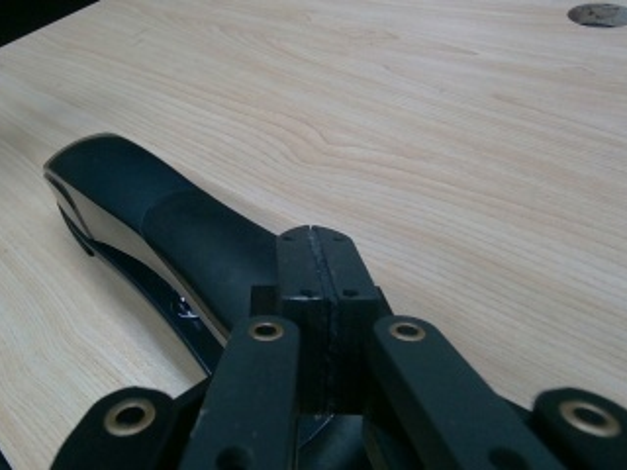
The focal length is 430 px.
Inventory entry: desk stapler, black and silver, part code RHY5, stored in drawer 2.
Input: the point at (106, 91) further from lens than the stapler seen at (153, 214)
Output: Yes.
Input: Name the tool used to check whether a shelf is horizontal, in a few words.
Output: A spirit level
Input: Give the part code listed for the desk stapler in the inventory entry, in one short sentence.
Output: The part code for the desk stapler is RHY5.
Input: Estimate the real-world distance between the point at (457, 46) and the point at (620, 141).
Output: Around 157 millimetres.
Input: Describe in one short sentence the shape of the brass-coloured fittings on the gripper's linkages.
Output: They are round rings with a hole in the middle.
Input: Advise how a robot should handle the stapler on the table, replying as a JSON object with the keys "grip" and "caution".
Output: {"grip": "Close the jaws gently across the sides of the body", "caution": "Avoid pressing the top down, as that could eject a staple"}
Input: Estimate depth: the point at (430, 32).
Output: Around 396 millimetres.
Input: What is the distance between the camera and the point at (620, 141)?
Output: Around 278 millimetres.
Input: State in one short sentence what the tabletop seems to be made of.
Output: It seems to be made of light wood or a wood-grain laminate.
